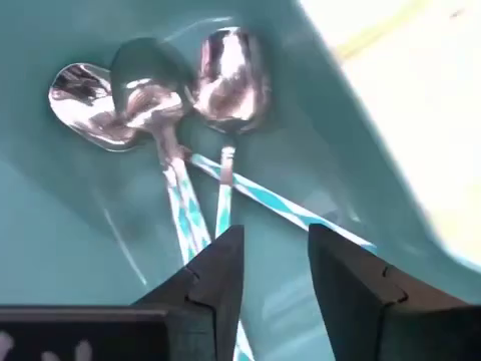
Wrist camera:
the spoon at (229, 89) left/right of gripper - Left
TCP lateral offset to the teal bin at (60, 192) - Left 10 centimeters
